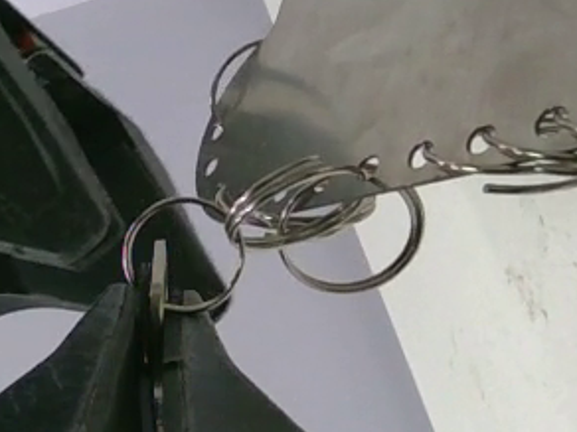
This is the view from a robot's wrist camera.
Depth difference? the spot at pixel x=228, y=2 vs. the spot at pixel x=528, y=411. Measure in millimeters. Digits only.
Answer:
506
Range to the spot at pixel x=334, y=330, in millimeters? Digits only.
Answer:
755
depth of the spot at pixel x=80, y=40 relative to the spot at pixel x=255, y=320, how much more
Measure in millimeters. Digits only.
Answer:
143
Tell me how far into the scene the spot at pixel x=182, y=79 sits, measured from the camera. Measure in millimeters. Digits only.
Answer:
876
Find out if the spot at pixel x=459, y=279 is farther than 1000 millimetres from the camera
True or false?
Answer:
False.
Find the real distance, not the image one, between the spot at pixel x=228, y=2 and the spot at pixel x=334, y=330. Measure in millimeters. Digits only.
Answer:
383
